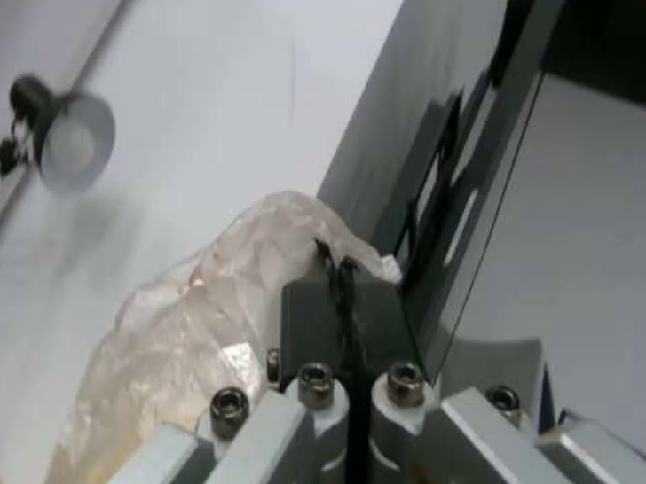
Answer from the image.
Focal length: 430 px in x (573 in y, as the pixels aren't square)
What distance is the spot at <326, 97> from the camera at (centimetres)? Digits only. 71.4
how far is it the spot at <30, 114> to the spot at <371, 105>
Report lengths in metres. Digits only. 0.516
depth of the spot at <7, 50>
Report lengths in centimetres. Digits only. 86.6
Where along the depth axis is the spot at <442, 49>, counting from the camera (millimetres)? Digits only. 970
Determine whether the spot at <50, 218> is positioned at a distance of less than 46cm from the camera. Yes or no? no
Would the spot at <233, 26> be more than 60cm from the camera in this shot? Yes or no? yes
